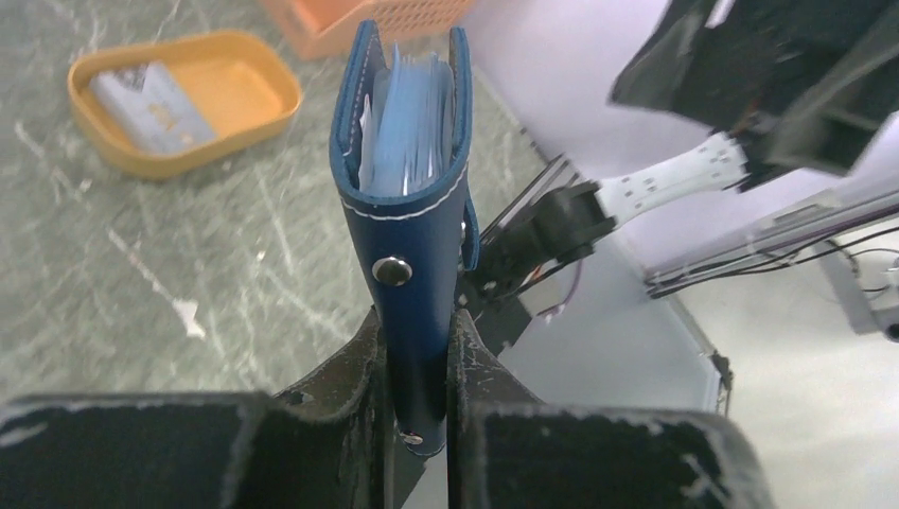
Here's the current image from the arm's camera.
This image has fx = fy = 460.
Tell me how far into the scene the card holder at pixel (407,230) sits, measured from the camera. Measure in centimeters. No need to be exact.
Depth: 8 centimeters.
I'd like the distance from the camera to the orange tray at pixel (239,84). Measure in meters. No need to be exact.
0.47 meters.
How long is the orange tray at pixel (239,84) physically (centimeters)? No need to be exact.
I'd say 20 centimeters.
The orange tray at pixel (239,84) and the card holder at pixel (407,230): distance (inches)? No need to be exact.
Looks like 19 inches.
